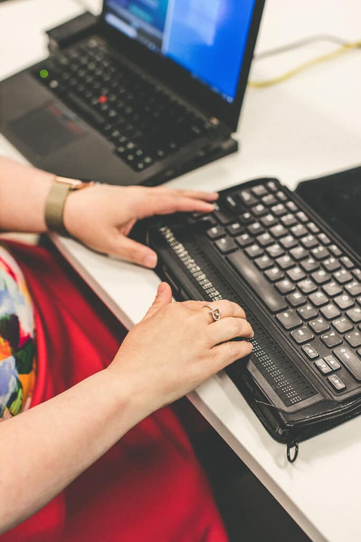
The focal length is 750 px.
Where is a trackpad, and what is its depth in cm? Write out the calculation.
Position in the image: (47, 128)
Endpoints: (13, 132), (83, 125)
Apparent size = √((83 − 13)² + (132 − 125)²) = 70 px
Physical size ≈ 10.2 cm
Distance = focal length × physical size / apparent size = 750 × 10.2 / 70 = 109.3 cm
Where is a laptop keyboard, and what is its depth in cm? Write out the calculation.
Position in the image: (123, 104)
Endpoints: (50, 57), (186, 144)
Apparent size = √((186 − 50)² + (144 − 57)²) = 161 px
Physical size ≈ 23.3 cm
Distance = focal length × physical size / apparent size = 750 × 23.3 / 161 = 108.5 cm
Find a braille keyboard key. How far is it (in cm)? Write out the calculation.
Position in the image: (257, 281)
Endpoints: (232, 253), (282, 310)
Apparent size = √((282 − 232)² + (310 − 253)²) = 76 px
Physical size ≈ 8.6 cm
Distance = focal length × physical size / apparent size = 750 × 8.6 / 76 = 84.9 cm
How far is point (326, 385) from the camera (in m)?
0.775
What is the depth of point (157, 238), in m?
0.904
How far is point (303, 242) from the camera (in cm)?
88.2
